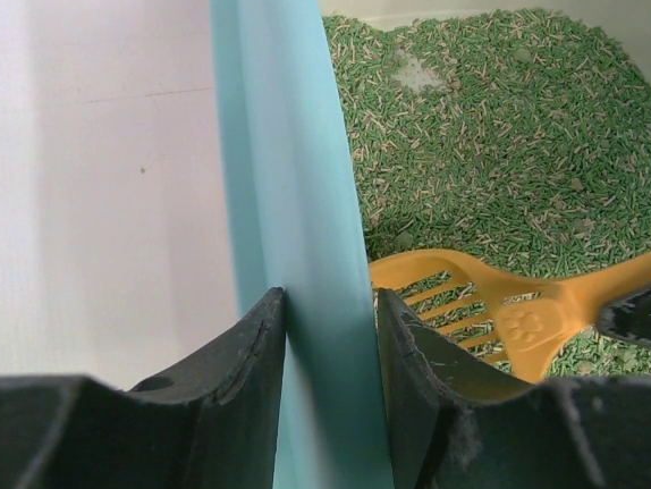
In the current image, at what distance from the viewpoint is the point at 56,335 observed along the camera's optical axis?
25.0cm

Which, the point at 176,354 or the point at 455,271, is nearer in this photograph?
the point at 455,271

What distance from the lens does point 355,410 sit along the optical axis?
115 millimetres

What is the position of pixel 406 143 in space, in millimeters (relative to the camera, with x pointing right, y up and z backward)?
(54, 67, -292)

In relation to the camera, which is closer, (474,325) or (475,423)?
(475,423)

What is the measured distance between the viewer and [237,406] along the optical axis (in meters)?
0.07

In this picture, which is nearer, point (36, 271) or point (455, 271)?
point (455, 271)

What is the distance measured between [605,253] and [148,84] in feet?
1.03

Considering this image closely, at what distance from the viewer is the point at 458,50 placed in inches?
12.72

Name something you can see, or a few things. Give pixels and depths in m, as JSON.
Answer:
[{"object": "wall", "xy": [328, 302], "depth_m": 0.118}]

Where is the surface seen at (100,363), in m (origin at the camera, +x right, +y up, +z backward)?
(-0.126, -0.067, -0.248)

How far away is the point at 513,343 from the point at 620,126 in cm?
21.9

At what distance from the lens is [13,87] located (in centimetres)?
29.2

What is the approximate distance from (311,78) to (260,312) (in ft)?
0.22

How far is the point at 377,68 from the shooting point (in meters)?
0.31

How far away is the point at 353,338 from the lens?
0.382 ft

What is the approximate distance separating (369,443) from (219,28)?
18.0cm

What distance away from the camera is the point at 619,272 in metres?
0.17
